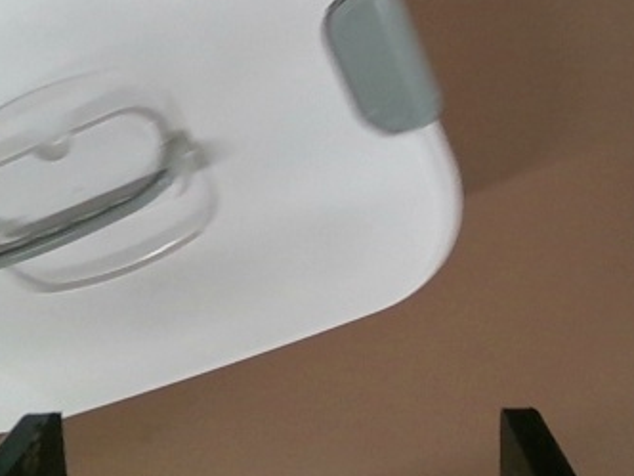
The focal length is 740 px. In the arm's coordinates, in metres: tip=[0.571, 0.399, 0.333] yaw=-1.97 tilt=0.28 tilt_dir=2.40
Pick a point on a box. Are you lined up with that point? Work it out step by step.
Box: pixel (157, 21)
Going straight down, the gripper lands at: (340, 136)
Offset right in the picture ≈ -0.080 m
Offset up in the picture ≈ 0.052 m
Picture right, in the arm's axes = (cos(yaw), sin(yaw)) = (cos(-1.97), sin(-1.97)) = (-0.389, -0.921)
Picture up, in the arm's axes = (-sin(yaw), cos(yaw)) = (0.921, -0.389)
Move = offset right · picture right + offset up · picture up = -0.080 · (-0.389, -0.921) + 0.052 · (0.921, -0.389) = (0.079, 0.053) m
New position = tip + move = (0.571, 0.399) + (0.079, 0.053) = (0.650, 0.452) m
Length of the move = √(0.079² + 0.053²) = 0.095 m
Lined up (within 0.02 m)? 0.095 ≥ 0.02, so no
